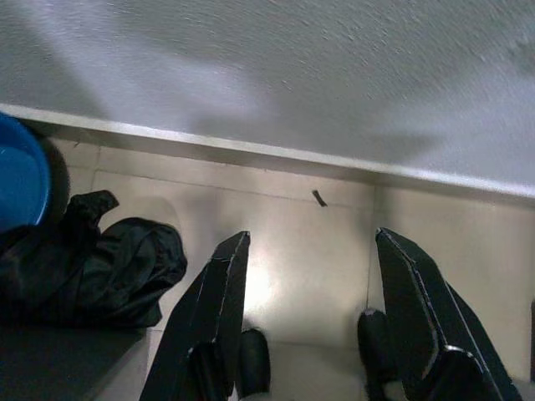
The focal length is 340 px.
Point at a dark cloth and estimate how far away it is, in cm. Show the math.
Position in the image: (93, 266)
Edges: (93, 191), (93, 327)
Apparent size = 327 − 191 = 136 px
True size ≈ 24.4 cm
Depth = focal length × true size ÷ apparent size = 340 × 24.4 ÷ 136 = 61.0 cm
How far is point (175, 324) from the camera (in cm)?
7.5
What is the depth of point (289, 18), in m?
0.281
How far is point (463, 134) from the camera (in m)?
0.466
